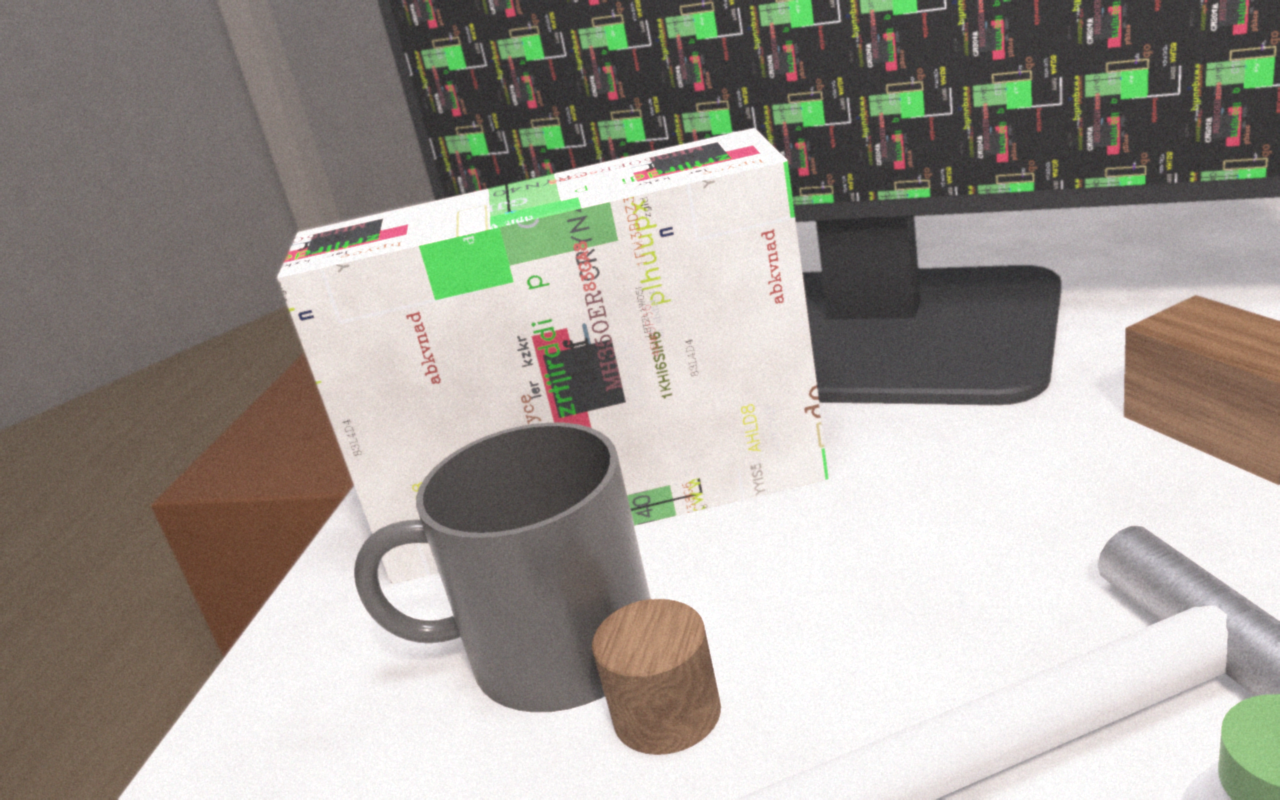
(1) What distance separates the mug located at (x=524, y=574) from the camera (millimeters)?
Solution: 419 millimetres
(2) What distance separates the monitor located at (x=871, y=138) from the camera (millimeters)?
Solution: 625 millimetres
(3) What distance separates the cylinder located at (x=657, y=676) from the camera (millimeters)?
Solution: 401 millimetres
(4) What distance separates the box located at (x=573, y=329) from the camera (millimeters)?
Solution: 506 millimetres
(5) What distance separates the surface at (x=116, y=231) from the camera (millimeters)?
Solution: 3211 millimetres
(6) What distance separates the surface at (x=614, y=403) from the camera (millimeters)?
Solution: 526 millimetres
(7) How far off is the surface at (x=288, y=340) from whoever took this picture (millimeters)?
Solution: 3326 millimetres
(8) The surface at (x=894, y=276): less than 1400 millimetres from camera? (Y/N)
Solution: Y
